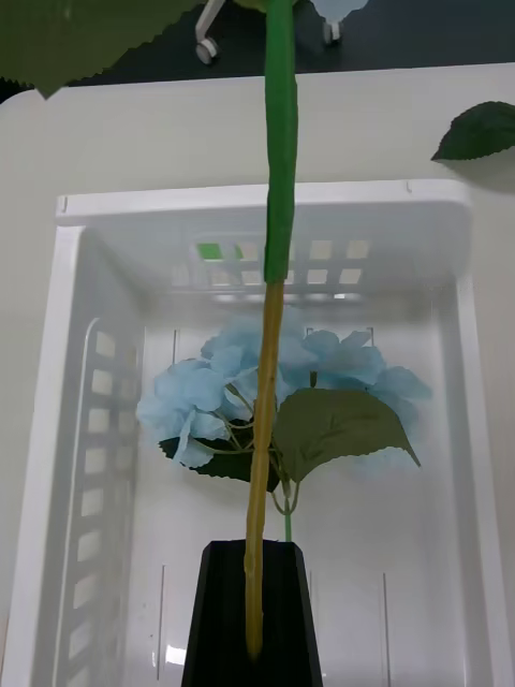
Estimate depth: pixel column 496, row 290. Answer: Roughly 0.341 m from the viewpoint.
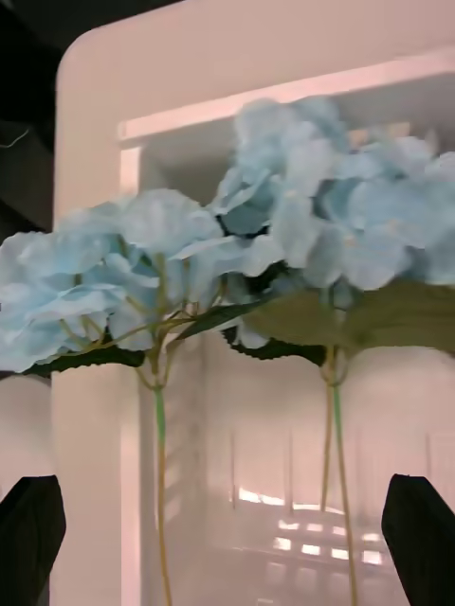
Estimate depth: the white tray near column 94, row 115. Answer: Roughly 0.417 m from the viewpoint.
